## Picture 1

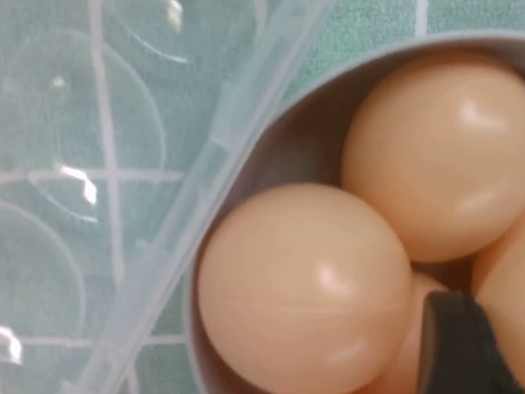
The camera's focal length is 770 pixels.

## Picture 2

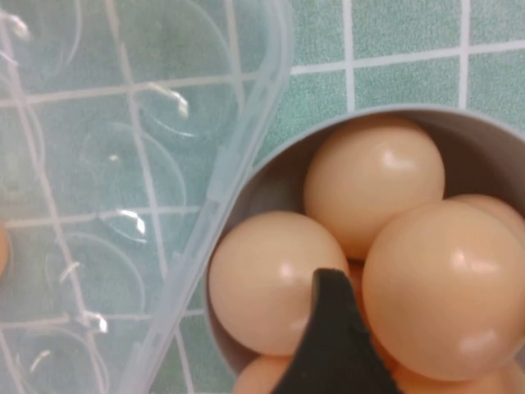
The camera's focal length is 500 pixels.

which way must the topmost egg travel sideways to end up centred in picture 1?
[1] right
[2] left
[2]
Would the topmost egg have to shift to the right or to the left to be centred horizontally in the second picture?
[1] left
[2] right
[1]
